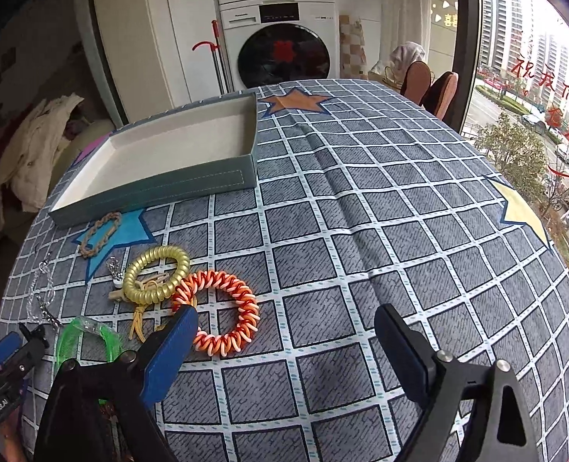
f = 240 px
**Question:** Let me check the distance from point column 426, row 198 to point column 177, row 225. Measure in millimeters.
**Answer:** Approx. 230 millimetres.

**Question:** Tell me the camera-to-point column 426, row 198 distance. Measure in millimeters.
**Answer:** Approx. 195 millimetres.

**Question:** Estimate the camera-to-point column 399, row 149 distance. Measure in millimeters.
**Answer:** Approx. 251 millimetres.

